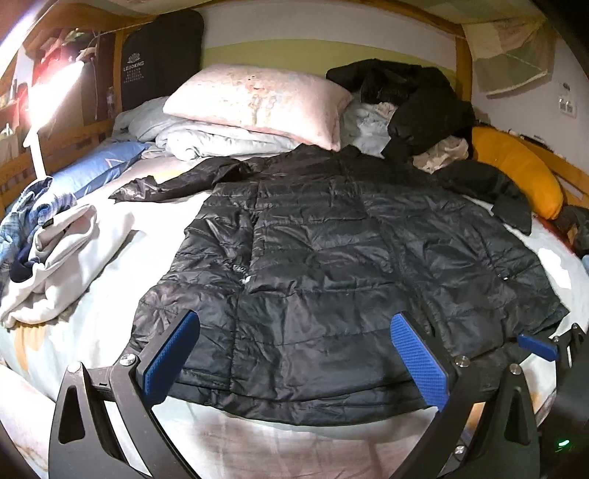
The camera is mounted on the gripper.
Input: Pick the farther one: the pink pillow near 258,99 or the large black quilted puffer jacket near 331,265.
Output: The pink pillow
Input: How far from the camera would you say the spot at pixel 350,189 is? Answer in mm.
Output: 404 mm
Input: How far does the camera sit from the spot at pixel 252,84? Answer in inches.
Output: 25.0 in
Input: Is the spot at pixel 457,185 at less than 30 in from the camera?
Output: Yes
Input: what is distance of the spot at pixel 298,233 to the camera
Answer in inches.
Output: 12.0 in
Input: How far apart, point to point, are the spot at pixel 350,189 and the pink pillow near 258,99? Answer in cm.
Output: 50.7 cm
